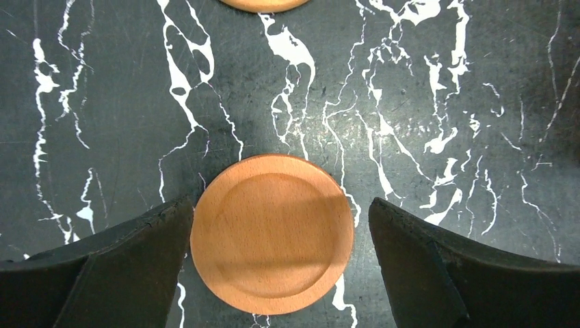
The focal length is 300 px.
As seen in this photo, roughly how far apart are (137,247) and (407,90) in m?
0.157

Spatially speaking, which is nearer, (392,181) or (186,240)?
(186,240)

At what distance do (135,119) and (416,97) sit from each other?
0.157m

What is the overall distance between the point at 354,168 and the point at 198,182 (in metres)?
0.088

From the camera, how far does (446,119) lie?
0.174 metres

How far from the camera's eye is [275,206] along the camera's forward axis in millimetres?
160

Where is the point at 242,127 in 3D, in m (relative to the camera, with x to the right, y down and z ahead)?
(-0.023, -0.022, 0.162)

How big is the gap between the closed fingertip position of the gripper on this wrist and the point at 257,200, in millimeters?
15

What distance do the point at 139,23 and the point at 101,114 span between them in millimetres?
51

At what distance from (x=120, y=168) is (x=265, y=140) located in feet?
0.258

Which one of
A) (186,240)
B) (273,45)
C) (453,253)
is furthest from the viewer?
(273,45)

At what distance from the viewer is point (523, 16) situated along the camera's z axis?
0.571ft

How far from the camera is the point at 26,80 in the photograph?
148mm

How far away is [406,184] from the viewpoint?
0.174 metres

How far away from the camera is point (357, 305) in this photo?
0.580 ft

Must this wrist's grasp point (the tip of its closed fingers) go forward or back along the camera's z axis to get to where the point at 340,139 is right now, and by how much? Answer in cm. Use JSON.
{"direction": "forward", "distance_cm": 1.9}

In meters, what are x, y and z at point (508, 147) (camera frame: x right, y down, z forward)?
(0.137, -0.012, 0.179)

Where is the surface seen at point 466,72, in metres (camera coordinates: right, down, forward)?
(0.107, -0.056, 0.173)

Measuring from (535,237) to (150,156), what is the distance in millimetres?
239

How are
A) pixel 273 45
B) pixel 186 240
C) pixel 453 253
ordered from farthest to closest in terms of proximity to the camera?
1. pixel 273 45
2. pixel 186 240
3. pixel 453 253

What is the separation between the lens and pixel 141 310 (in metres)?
0.097

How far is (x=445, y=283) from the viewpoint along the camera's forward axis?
0.079 metres

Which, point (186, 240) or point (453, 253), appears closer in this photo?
point (453, 253)

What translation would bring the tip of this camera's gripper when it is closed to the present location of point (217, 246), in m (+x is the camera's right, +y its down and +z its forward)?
(-0.034, 0.025, 0.009)

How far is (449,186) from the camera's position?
0.177 m

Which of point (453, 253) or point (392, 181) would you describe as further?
point (392, 181)

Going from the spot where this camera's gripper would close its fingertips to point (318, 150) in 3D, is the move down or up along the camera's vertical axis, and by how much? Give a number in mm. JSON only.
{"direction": "up", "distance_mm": 27}
